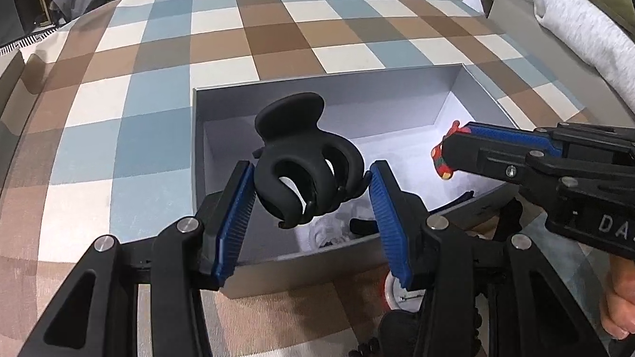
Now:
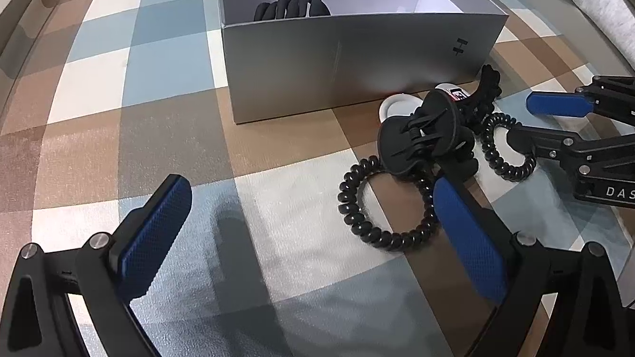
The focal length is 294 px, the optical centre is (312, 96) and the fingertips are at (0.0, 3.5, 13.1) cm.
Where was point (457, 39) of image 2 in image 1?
[481, 207]
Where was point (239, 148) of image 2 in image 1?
[233, 326]
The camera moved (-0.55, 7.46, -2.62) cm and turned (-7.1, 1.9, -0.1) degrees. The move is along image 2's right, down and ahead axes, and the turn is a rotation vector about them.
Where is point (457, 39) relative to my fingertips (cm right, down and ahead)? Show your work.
Same point in image 1: (481, 207)
Lens distortion: too large to triangulate
Depth by eye ≈ 16.1 cm
Right of the camera ≈ 8.8 cm
Down from the camera ≈ -3.5 cm
Offset = (right, down, depth) − fingertips = (8.8, -3.5, 16.1) − (0.0, 3.5, 13.1) = (8.8, -7.0, 3.0) cm
Between the fingers? no
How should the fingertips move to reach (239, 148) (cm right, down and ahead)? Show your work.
Same point in image 1: (233, 326)
Lens distortion: too large to triangulate
Depth by eye ≈ 14.9 cm
Right of the camera = (x − centre x) × depth ÷ focal length = (239 − 312) × 14.9 ÷ 294 = -3.7 cm
Down from the camera = (y − centre y) × depth ÷ focal length = (148 − 96) × 14.9 ÷ 294 = 2.6 cm
Offset = (right, down, depth) − fingertips = (-3.7, 2.6, 14.9) − (0.0, 3.5, 13.1) = (-3.7, -0.9, 1.8) cm
Between the fingers? no
